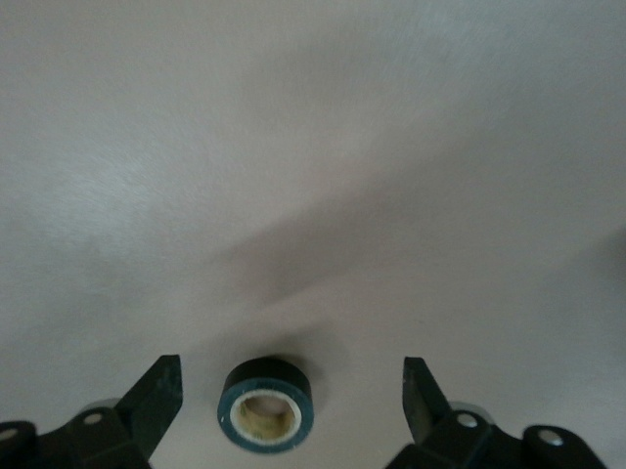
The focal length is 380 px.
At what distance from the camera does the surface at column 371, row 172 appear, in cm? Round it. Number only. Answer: 19
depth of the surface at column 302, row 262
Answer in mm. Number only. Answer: 203
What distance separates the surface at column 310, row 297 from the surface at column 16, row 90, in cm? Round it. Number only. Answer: 17
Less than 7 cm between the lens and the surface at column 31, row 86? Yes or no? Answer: no
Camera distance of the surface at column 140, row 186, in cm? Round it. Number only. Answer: 19
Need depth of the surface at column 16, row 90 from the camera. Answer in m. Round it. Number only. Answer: 0.17
